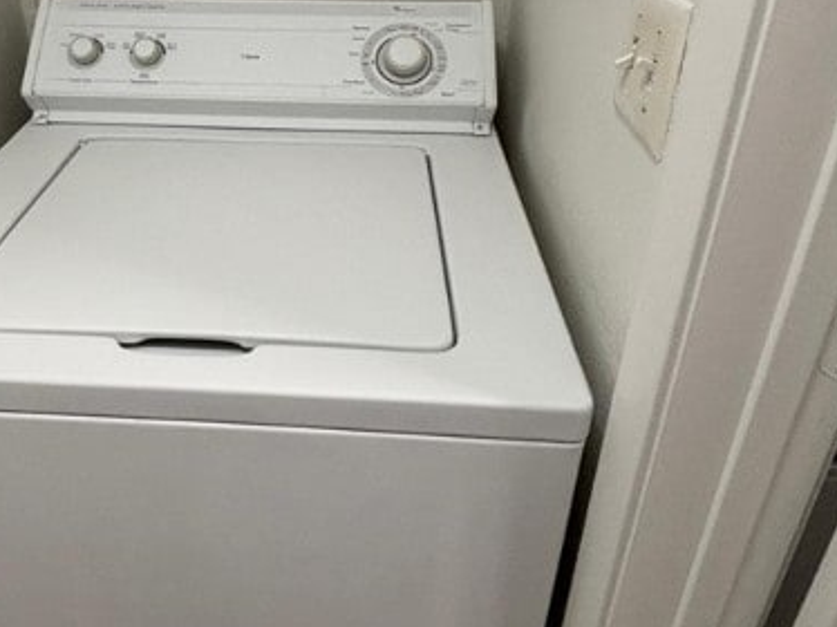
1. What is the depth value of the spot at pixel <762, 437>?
From the viewpoint of this photo, the spot at pixel <762, 437> is 73.6 centimetres away.
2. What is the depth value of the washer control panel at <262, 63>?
From the viewpoint of this photo, the washer control panel at <262, 63> is 124.3 centimetres away.
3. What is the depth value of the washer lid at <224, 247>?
From the viewpoint of this photo, the washer lid at <224, 247> is 98.1 centimetres away.
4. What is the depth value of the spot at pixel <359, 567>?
From the viewpoint of this photo, the spot at pixel <359, 567> is 87.9 centimetres away.
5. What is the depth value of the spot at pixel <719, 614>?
From the viewpoint of this photo, the spot at pixel <719, 614> is 82.4 centimetres away.
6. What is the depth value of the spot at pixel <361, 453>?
From the viewpoint of this photo, the spot at pixel <361, 453> is 81.9 centimetres away.
